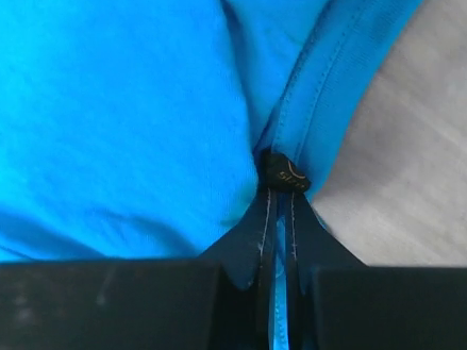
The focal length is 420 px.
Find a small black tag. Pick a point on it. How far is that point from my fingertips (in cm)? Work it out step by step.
Where the fingertips would meet: pixel (282, 197), depth: about 14.9 cm
Small black tag: pixel (283, 170), depth: about 14.2 cm
Forward = object depth - fingertip depth = 14.2 - 14.9 = -0.7 cm
Right of the fingertips: about 0.1 cm
Down from the fingertips: about -1.0 cm
Straight-line distance = sqrt(forward^2 + right^2 + down^2) = sqrt((-0.7)^2 + 0.1^2 + (-1.0)^2) = 1.2 cm
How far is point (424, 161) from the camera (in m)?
0.143
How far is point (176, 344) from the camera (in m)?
0.031
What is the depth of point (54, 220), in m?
0.156
